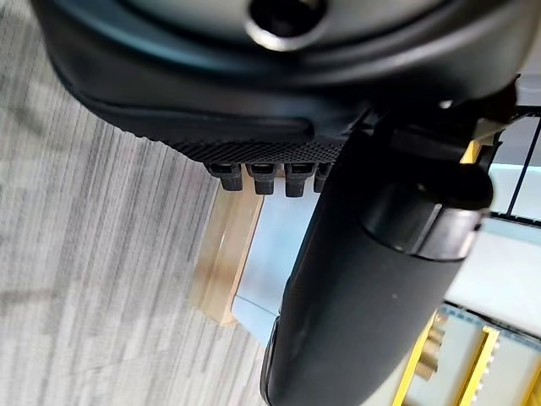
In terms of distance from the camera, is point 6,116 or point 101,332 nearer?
point 6,116

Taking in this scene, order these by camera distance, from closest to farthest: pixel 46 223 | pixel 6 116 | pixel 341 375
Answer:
pixel 341 375, pixel 6 116, pixel 46 223

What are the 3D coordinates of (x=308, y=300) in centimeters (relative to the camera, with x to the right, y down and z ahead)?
(0.8, 2.6, 7.5)

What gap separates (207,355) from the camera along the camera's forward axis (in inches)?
41.05

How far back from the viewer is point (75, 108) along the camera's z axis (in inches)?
20.51

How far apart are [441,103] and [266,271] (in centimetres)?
69.0

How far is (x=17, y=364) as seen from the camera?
1.839 ft

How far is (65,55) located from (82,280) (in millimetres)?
750

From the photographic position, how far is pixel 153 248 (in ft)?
2.385

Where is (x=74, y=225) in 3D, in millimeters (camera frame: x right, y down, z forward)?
(-469, 27, 577)

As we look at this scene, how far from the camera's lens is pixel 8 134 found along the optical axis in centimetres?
45.9

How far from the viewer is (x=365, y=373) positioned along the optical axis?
0.251ft

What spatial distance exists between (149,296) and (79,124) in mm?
489

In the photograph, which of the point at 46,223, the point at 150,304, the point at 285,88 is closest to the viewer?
the point at 285,88

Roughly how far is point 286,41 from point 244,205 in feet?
2.431

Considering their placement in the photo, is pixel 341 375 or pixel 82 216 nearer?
pixel 341 375

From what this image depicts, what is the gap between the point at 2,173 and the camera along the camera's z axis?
0.468 m

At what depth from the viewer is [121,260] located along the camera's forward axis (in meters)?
0.673

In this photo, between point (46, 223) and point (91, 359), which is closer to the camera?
point (46, 223)

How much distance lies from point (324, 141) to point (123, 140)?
661 millimetres

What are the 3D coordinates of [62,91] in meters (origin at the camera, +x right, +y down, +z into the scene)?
(-0.432, -0.240, 0.499)

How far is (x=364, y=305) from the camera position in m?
0.066

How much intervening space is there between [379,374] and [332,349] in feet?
0.054
